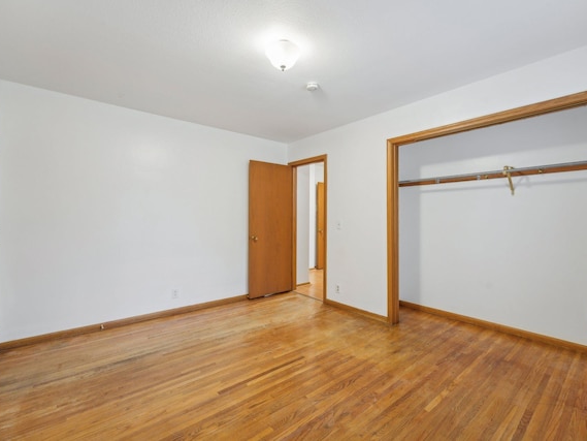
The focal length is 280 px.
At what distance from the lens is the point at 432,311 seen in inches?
143

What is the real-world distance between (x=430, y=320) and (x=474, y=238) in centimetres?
115

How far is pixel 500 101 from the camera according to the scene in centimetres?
243

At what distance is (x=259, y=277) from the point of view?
4366 millimetres

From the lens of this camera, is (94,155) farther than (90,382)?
Yes

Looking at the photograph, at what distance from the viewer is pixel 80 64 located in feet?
7.79

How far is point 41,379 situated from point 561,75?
4726 mm

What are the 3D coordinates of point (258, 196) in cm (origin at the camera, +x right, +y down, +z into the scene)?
(-55, -38, 437)

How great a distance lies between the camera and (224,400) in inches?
75.9

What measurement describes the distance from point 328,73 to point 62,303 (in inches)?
140

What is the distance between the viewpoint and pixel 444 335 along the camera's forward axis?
297 cm

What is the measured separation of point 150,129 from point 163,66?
4.24 ft

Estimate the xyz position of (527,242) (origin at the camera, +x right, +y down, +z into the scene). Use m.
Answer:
(2.52, 0.23, 2.91)

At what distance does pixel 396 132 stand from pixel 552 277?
219cm

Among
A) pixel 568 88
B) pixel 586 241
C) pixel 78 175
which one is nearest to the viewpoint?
pixel 568 88

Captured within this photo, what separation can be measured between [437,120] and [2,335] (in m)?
4.77

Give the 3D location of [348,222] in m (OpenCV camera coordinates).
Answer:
(0.76, 0.03, 3.79)

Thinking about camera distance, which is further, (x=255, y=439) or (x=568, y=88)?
(x=568, y=88)

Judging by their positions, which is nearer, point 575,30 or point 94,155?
point 575,30

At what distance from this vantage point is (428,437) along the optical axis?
5.20 ft

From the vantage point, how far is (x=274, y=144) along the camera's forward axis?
4701 mm

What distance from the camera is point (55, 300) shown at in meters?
2.91

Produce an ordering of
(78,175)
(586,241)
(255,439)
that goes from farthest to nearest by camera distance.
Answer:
(78,175), (586,241), (255,439)
